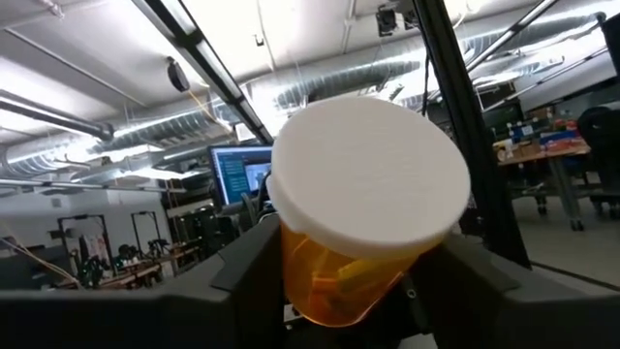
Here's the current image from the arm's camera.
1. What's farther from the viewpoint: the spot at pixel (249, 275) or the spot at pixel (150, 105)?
the spot at pixel (150, 105)
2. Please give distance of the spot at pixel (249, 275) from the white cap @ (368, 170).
0.03 meters
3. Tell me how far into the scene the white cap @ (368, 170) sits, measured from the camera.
0.07 meters
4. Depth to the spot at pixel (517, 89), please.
5.47 meters
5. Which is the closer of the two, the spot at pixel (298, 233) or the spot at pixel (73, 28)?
the spot at pixel (298, 233)
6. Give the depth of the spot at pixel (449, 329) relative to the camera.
0.08 meters
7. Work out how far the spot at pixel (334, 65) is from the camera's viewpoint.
4.43 meters
